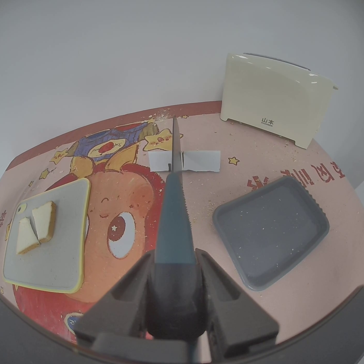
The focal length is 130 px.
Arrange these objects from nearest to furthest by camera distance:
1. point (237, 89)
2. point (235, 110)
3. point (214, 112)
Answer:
point (237, 89) → point (235, 110) → point (214, 112)

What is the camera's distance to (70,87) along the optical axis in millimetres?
279

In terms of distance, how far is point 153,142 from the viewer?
0.280 m

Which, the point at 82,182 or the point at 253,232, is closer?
the point at 253,232

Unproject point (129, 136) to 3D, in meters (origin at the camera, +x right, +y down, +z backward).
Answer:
(-0.127, -0.111, -0.306)

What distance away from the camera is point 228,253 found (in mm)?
141

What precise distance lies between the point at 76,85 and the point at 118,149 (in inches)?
10.98

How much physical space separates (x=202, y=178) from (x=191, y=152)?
4.5cm

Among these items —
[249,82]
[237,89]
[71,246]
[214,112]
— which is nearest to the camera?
[71,246]

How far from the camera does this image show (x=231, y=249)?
13.7 cm

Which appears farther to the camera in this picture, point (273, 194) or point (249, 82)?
point (249, 82)

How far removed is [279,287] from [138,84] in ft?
1.691

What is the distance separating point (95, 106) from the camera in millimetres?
349

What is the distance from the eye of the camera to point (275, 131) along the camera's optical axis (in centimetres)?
25.4

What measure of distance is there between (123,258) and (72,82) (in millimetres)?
487

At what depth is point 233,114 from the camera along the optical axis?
287mm

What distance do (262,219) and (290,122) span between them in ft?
0.723

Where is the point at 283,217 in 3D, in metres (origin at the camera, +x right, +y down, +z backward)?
(0.140, 0.049, -0.156)

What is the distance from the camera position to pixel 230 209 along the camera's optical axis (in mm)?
168

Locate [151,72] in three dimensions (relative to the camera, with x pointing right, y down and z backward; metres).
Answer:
(-0.082, -0.307, -0.307)

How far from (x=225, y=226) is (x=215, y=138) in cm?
18.5

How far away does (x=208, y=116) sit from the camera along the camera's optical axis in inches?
13.08

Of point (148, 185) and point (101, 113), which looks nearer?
point (148, 185)
